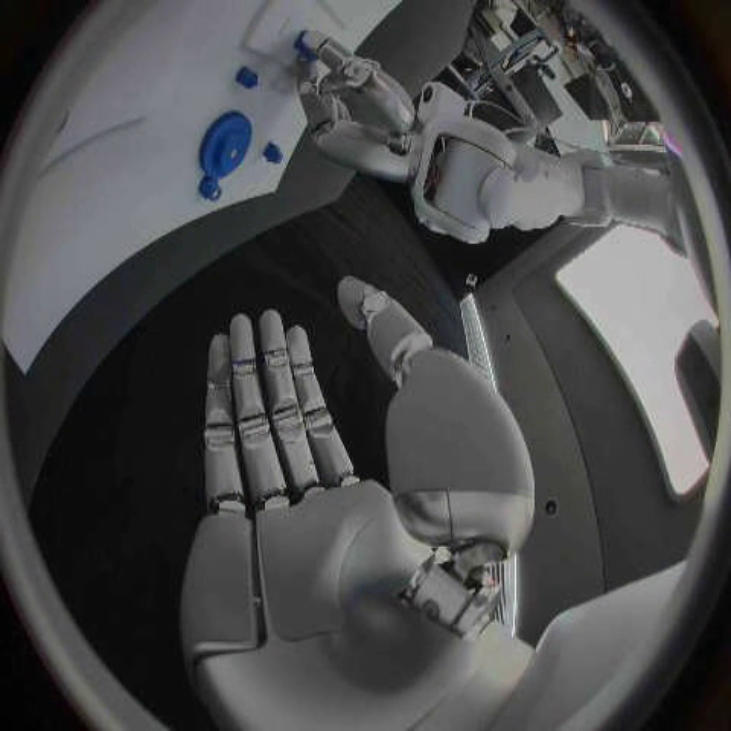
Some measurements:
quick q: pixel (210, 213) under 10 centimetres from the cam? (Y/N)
N

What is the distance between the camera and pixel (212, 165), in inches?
5.3 inches

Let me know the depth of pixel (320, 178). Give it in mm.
415 millimetres

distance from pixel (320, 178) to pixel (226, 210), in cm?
28.0 centimetres

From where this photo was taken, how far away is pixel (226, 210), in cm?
22.7 centimetres

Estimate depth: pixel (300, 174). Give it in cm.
33.1 centimetres

